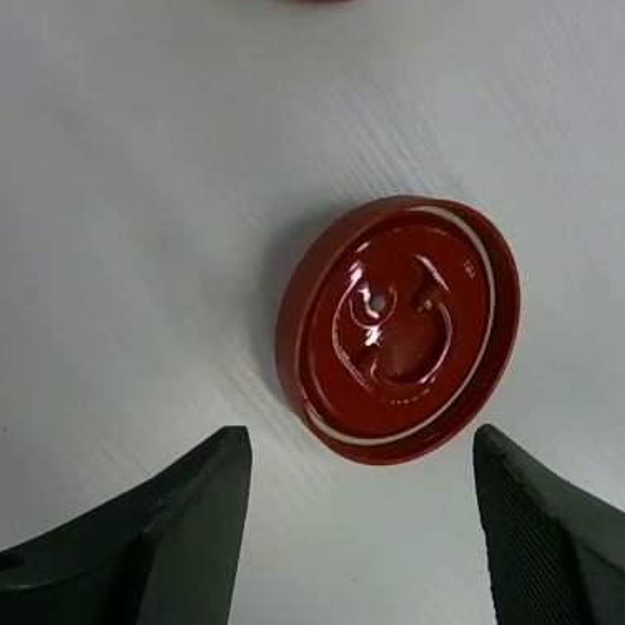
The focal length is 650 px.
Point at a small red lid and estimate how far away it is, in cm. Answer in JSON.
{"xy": [401, 308], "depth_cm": 27.9}
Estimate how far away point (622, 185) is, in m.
0.343
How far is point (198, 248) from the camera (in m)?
0.263
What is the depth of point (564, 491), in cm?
10.3
